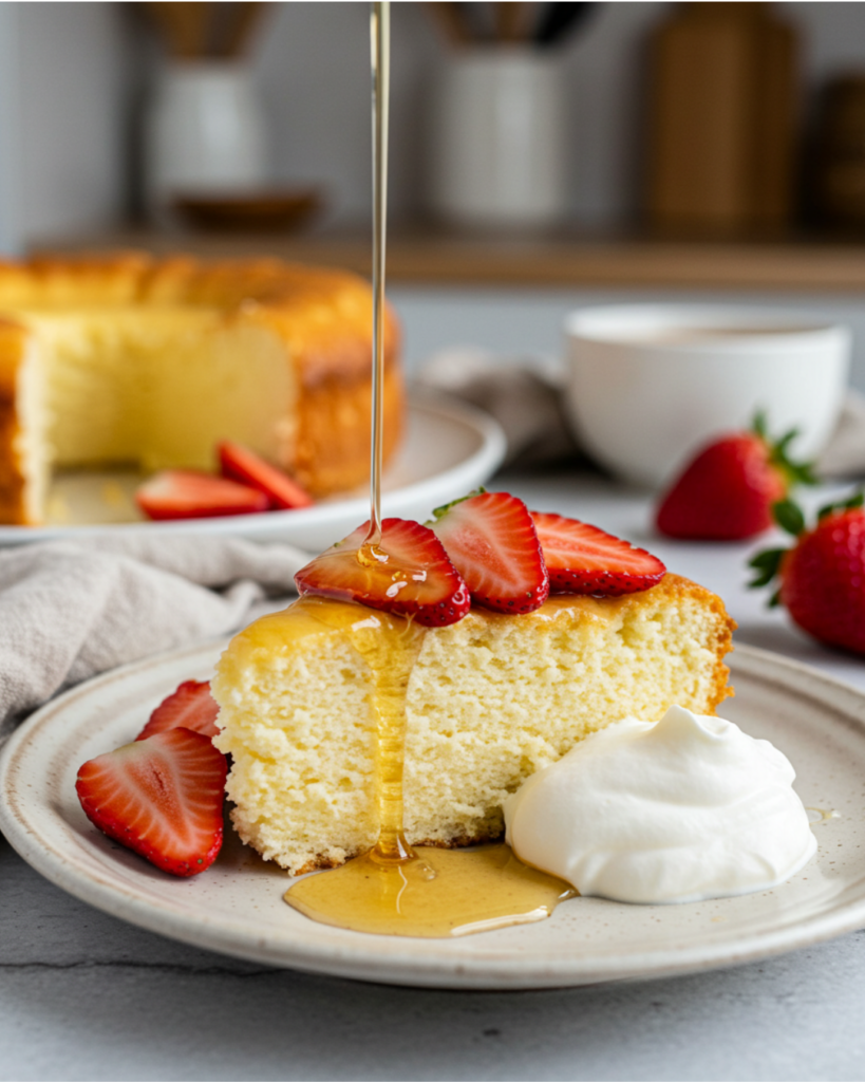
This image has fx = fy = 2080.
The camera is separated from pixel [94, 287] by 0.76 m.
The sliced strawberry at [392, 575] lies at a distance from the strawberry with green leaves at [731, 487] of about 0.22 m.
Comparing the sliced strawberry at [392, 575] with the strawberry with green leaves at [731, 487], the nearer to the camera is the sliced strawberry.
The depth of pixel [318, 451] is 0.68 m.
